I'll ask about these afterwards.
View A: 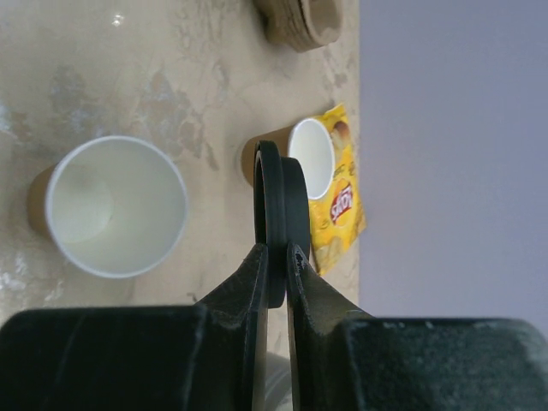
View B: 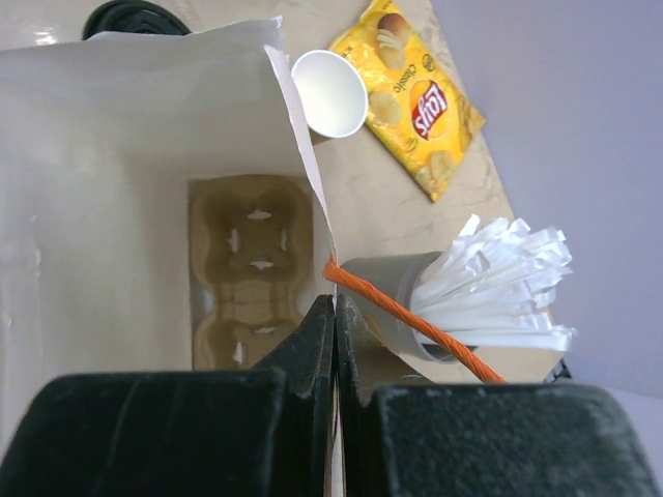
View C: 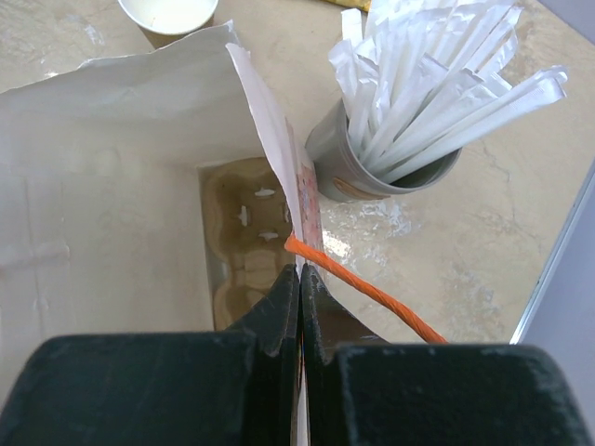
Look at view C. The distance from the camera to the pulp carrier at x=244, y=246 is 360 mm.
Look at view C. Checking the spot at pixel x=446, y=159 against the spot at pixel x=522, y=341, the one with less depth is the spot at pixel x=446, y=159.
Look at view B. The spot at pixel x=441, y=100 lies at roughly 571 mm from the camera.
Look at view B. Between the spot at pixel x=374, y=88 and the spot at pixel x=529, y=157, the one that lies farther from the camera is the spot at pixel x=529, y=157.
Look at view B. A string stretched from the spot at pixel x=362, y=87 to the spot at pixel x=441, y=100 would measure 198 mm.
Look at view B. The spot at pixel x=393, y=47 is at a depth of 528 mm.
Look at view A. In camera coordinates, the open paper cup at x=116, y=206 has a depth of 283 mm.
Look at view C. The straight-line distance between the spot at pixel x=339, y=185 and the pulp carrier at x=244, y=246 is 111 mm.
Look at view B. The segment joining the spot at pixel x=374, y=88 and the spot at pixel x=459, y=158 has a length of 164 mm.
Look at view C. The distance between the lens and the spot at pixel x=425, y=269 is 457 mm.
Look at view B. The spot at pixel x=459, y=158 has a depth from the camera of 587 mm.
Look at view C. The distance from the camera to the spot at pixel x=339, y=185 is 349 mm.
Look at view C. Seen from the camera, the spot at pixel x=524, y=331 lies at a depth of 493 mm.
